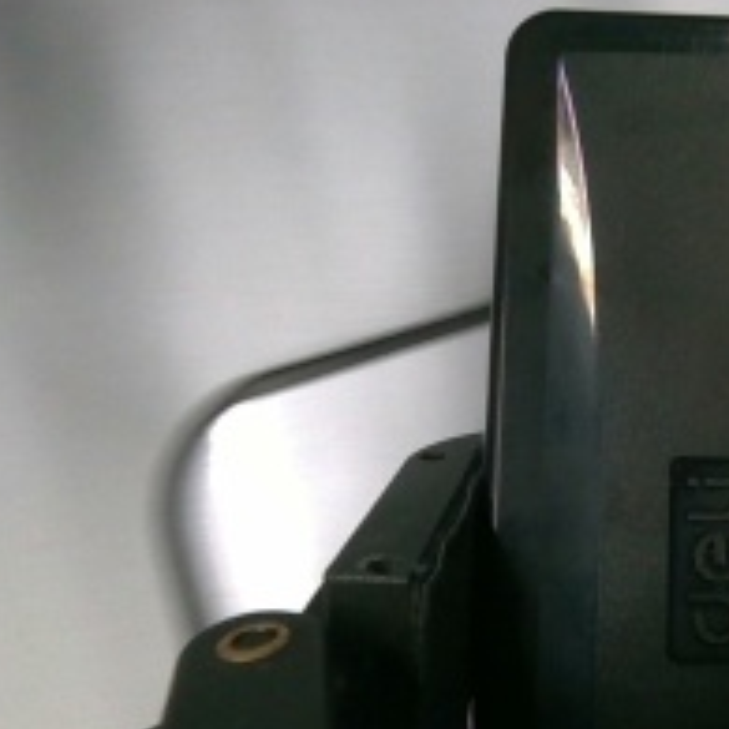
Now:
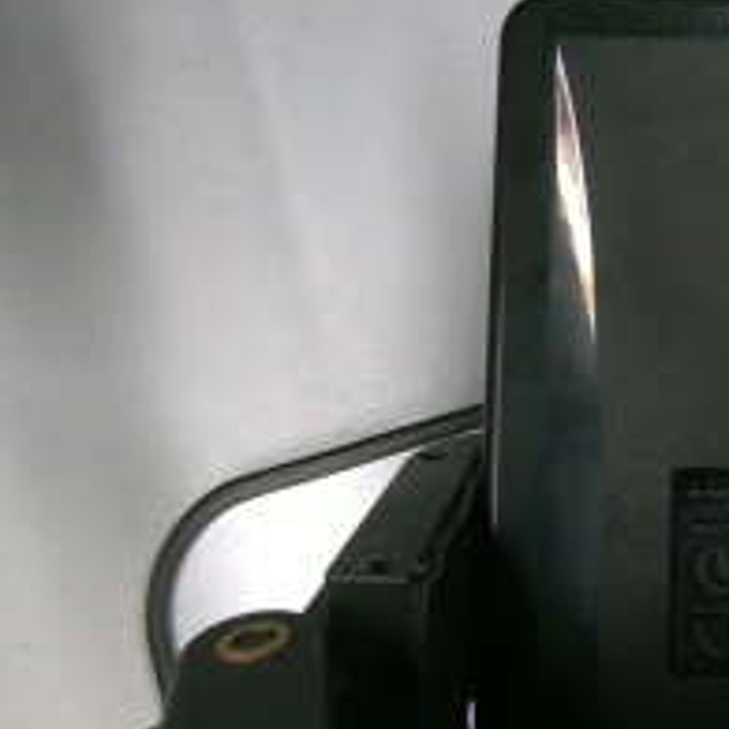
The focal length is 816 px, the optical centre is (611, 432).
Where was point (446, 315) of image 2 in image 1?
[451, 226]
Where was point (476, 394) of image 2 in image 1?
[480, 299]
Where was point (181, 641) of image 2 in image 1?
[186, 537]
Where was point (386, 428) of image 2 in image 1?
[395, 331]
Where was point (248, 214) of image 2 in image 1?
[260, 134]
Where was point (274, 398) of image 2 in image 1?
[283, 304]
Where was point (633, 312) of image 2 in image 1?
moved
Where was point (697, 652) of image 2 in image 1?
moved
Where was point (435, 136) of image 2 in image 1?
[440, 62]
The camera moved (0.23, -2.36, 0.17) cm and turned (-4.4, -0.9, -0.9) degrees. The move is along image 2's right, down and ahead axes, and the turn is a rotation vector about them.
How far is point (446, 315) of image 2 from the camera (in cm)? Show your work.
Same point in image 1: (451, 226)
Lens distortion: small
Without the rotation = (451, 226) rotated by (4.4, 0.9, 0.9) degrees = (465, 156)
Disparity in y = 156 - 315 = -159 px
Pixels from centre = 156 - 432 = -276 px
Depth = (focal length * move down - pixels from centre * move ahead) / disparity = (816 * (-2.36) - (-276) * 0.17) / (-159) = (-1925.76 - (-46.92)) / (-159) = -1878.84 / (-159) = 11.8 cm
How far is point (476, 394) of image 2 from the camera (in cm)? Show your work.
Same point in image 1: (480, 299)
Lens distortion: small
Without the rotation = (480, 299) rotated by (4.4, 0.9, 0.9) degrees = (494, 232)
Disparity in y = 232 - 394 = -162 px
Pixels from centre = 232 - 432 = -200 px
Depth = (focal length * move down - pixels from centre * move ahead) / disparity = (816 * (-2.36) - (-200) * 0.17) / (-162) = (-1925.76 - (-34)) / (-162) = -1891.76 / (-162) = 11.7 cm
